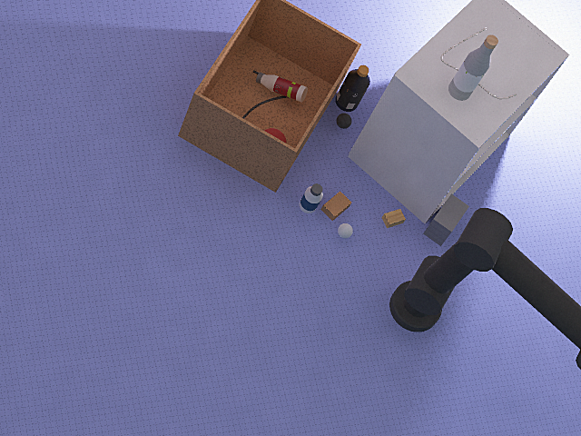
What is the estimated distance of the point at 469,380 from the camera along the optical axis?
4070 millimetres

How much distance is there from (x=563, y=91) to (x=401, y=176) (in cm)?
68.2

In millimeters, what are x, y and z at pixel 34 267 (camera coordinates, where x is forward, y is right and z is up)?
(3911, -635, -123)

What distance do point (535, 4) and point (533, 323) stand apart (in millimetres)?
1049

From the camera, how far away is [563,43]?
4655mm

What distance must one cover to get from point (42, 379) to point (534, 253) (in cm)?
138.8

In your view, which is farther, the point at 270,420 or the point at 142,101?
the point at 142,101

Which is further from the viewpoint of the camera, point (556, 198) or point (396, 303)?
point (556, 198)

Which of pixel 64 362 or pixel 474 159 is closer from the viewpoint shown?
pixel 64 362

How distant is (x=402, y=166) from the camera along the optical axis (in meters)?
4.151

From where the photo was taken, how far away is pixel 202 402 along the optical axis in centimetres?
385.9

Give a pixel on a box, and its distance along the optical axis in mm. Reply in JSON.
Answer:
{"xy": [336, 205], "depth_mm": 4177}

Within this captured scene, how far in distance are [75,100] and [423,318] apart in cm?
107.5

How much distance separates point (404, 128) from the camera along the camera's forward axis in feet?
13.254

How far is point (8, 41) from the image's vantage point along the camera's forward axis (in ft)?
13.736

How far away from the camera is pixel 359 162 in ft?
14.007

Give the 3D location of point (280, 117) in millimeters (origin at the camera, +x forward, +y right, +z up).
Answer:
(4287, -28, 272)

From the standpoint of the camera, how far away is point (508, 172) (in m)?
4.397
